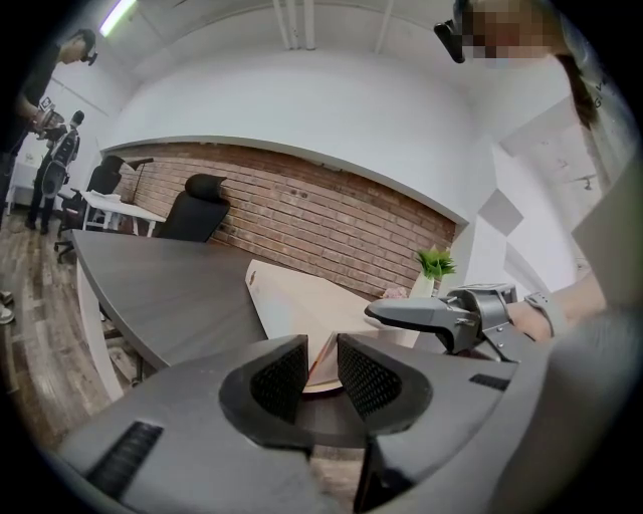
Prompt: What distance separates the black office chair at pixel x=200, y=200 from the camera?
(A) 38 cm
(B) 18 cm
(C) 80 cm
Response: (C)

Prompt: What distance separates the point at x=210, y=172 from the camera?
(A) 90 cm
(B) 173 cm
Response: (A)

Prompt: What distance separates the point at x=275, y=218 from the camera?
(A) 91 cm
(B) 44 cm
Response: (A)

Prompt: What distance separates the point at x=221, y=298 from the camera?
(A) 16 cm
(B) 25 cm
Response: (B)

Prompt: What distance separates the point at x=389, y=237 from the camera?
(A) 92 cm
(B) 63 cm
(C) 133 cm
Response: (A)

